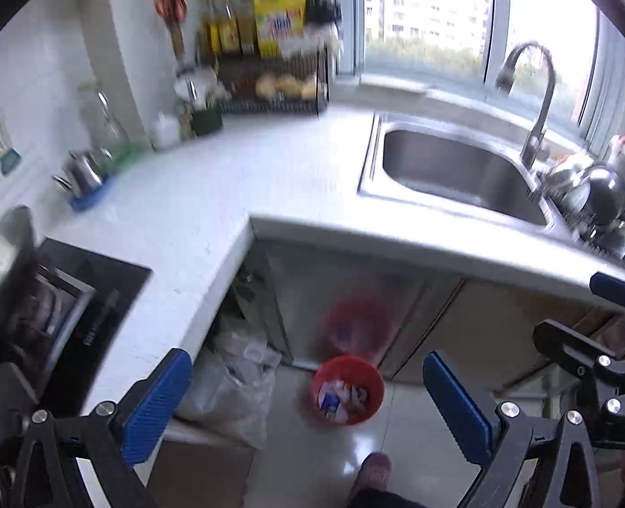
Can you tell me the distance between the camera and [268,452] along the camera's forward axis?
77.0 centimetres

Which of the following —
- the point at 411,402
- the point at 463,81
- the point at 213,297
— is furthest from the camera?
the point at 411,402

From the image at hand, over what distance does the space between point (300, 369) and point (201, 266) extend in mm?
777

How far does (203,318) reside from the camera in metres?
0.314

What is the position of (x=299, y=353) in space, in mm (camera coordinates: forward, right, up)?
(856, -41, -325)

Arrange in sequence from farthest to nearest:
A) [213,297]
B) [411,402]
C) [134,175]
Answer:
[411,402] > [134,175] > [213,297]

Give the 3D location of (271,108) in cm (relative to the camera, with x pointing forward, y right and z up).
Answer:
(71.0, -11.5, 42.5)

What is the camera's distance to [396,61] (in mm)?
712

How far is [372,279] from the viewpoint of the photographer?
0.474 meters

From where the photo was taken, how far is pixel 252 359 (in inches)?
29.88

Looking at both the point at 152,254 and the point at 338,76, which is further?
the point at 338,76

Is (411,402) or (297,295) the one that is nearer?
(297,295)

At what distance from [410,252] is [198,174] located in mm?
430

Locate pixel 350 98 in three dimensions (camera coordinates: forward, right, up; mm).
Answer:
(769, 124, 498)

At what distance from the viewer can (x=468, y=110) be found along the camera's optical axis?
67.5cm

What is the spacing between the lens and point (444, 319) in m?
0.534

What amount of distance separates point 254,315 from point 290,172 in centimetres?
39.0

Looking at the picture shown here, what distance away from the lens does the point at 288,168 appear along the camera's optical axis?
0.512 m

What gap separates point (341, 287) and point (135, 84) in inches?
27.66

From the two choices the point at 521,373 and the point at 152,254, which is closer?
the point at 152,254

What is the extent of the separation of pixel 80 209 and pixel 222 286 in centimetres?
44.8

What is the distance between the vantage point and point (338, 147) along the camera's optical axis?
22.48 inches

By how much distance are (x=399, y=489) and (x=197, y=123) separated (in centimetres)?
132.9
